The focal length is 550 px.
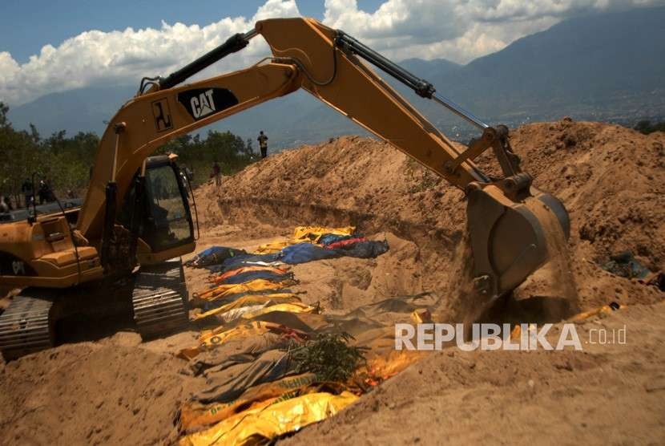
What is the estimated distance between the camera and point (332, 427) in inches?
164

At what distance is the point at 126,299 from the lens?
8516 mm

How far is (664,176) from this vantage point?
9516 mm

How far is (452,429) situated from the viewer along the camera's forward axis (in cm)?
380

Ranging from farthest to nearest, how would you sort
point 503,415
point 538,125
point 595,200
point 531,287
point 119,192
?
point 538,125
point 595,200
point 119,192
point 531,287
point 503,415

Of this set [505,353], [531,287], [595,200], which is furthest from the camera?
[595,200]

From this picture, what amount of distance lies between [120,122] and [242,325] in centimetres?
316

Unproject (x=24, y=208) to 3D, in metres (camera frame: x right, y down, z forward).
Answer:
(-4.80, -0.23, 8.62)

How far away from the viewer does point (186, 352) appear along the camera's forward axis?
6.45 metres

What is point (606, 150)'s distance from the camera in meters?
10.7

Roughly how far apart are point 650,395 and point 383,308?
4.36 m

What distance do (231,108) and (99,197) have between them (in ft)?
8.07

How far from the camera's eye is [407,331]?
6133 millimetres

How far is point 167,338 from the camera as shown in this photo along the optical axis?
774 cm

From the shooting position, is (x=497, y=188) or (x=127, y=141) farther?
(x=127, y=141)

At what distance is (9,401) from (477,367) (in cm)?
523

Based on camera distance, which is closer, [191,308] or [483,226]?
[483,226]

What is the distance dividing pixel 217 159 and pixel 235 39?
26112 millimetres

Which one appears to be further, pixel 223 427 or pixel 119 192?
pixel 119 192

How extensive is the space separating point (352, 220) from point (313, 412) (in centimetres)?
1092

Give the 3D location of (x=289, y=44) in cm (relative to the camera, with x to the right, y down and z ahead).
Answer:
(-50, -207, 643)

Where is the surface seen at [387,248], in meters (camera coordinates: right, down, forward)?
(1.22, 0.56, 12.30)

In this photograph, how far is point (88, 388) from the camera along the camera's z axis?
6082 mm
